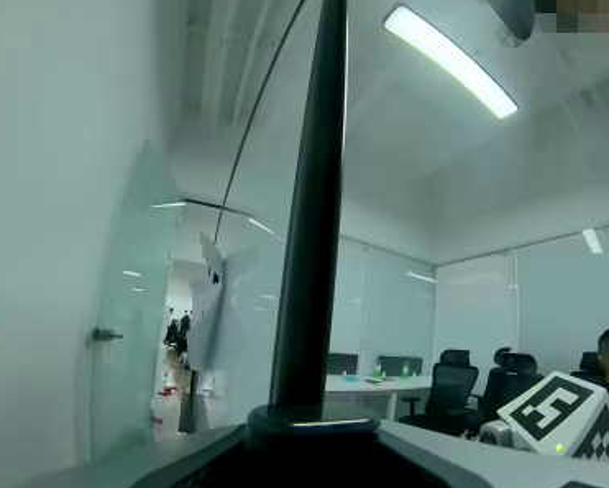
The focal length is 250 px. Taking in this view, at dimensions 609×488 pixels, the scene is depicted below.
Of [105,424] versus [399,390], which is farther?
[399,390]

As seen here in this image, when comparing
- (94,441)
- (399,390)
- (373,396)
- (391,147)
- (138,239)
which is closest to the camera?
(94,441)

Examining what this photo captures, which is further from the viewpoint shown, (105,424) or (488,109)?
(488,109)

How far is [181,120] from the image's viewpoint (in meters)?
2.55

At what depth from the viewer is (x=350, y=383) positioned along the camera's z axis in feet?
6.89

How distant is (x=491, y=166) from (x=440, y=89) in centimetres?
133.3

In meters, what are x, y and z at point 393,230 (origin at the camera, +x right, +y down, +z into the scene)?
(1.184, -0.201, 3.284)

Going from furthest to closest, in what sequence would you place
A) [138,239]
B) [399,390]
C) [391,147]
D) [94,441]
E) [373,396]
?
1. [391,147]
2. [373,396]
3. [399,390]
4. [138,239]
5. [94,441]

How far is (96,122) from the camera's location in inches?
38.56

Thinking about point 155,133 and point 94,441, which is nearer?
point 94,441

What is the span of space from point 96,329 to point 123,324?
324mm

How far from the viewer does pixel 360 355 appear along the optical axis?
8.538 ft

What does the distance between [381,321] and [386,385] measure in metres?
0.85

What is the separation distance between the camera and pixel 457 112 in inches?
97.58

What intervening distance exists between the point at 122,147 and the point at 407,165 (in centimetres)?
336.2

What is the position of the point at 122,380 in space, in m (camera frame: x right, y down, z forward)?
(-1.303, 0.898, 1.317)

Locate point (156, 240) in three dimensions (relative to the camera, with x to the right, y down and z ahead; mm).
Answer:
(-1219, -69, 1896)

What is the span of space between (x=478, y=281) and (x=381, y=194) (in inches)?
66.77

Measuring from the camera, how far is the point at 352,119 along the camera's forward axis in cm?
273.0

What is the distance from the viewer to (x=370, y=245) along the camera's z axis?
307.3 cm

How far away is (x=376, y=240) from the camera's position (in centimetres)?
312.3

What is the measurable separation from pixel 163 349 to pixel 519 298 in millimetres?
3816

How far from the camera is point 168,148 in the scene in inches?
91.24
